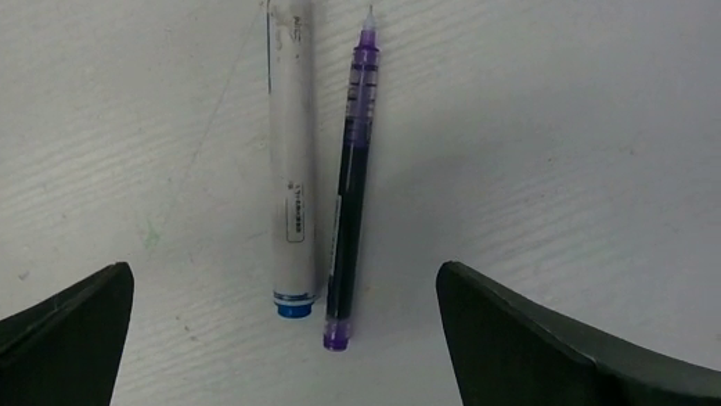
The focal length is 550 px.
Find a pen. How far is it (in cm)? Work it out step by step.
Pixel: (366, 56)
Edge pixels: (334, 350), (370, 8)
Size in the image = √((370 - 334)² + (350 - 8)²) = 344 px
Actual size ≈ 12.3 cm
Distance from the camera = focal length · actual size / size in the image = 550 · 12.3 / 344 = 19.7 cm
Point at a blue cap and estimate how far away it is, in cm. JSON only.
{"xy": [285, 309], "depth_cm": 19.8}
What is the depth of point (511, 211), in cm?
18.9
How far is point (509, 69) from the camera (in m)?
0.18
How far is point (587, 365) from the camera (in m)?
0.08
